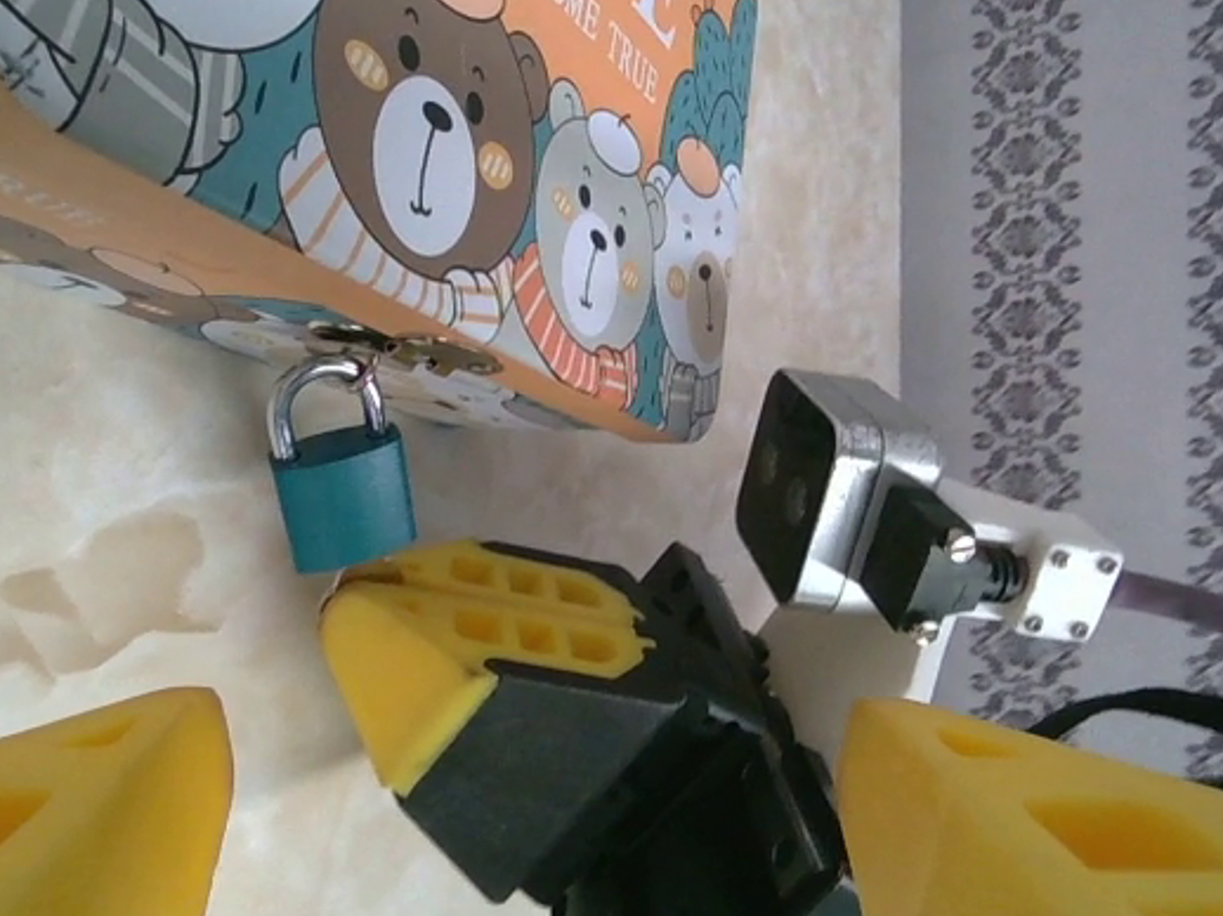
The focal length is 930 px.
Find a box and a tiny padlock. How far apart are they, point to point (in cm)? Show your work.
Box: pixel (277, 93), depth ≈ 11.3 cm
Tiny padlock: pixel (341, 478), depth ≈ 16.7 cm
Difference across the image ≈ 5.1 cm
Depth difference = 16.7 − 11.3 = 5.4 cm
Straight-line distance = √(difference across the image² + depth difference²) = √(5.1² + 5.4²) = 7.4 cm
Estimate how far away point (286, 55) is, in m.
0.114
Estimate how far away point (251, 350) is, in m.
0.186
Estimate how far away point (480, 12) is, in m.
0.146
